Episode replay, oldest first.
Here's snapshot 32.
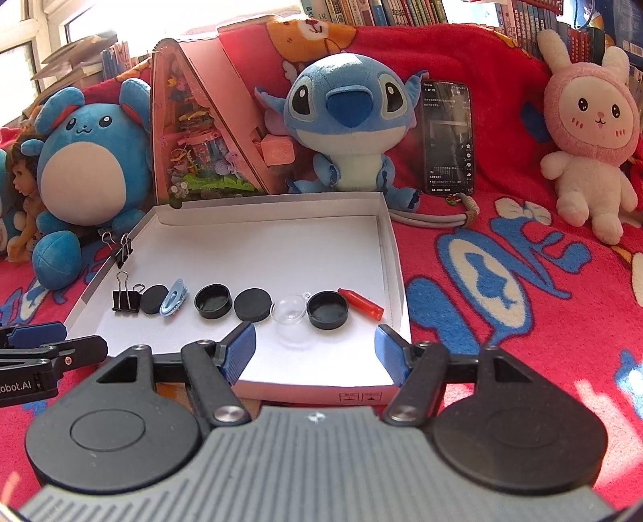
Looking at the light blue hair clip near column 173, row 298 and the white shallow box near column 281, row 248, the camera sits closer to the light blue hair clip.
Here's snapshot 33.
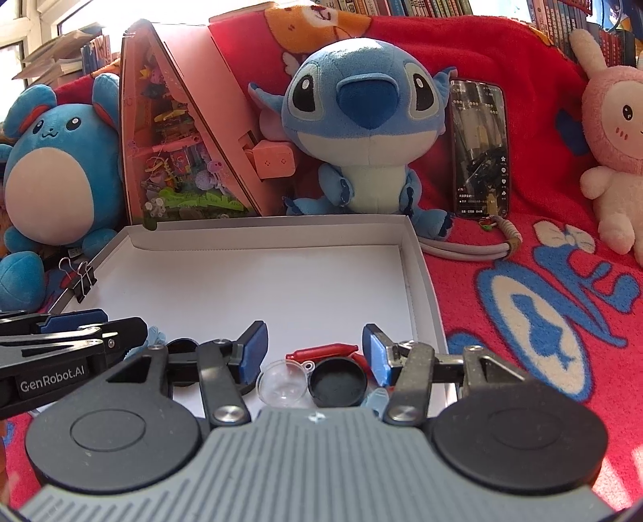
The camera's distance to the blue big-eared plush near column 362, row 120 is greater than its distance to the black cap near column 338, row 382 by 4.9 cm.
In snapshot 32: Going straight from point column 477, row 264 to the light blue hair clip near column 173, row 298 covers 29.7 cm.
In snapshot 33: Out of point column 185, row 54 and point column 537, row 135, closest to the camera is point column 185, row 54.
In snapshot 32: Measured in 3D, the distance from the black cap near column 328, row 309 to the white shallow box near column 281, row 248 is 10.1 cm.
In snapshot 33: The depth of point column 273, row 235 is 27.2 cm.
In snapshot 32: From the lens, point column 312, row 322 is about 23.8 cm away.
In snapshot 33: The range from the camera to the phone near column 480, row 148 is 28.8 cm.
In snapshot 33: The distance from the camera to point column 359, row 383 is 15.8 cm.
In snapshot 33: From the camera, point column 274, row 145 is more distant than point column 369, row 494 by 23.6 cm.
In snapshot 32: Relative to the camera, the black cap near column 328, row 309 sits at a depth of 24.1 cm.
